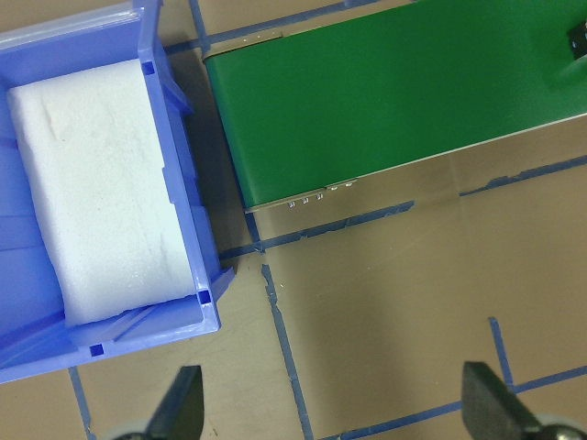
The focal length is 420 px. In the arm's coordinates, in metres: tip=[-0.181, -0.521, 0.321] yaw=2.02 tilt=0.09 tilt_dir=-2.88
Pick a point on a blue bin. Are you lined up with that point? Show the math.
Blue bin: at (38, 344)
Where the gripper would land: (302, 266)
Gap right in the picture ≈ -0.253 m
Gap up in the picture ≈ -0.060 m
Picture right, in the arm's axes = (cos(yaw), sin(yaw)) = (cos(2.02), sin(2.02)) = (-0.434, 0.901)
Picture up, in the arm's axes = (-sin(yaw), cos(yaw)) = (-0.901, -0.434)
Move = gap right × picture right + gap up × picture up = -0.253 × (-0.434, 0.901) + (-0.060) × (-0.901, -0.434) = (0.164, -0.202) m
New position = tip + move = (-0.181, -0.521) + (0.164, -0.202) = (-0.017, -0.723) m
Length of the move = √(0.164² + (-0.202)²) = 0.260 m
Lined up (within 0.02 m)? 0.260 ≥ 0.02, so no
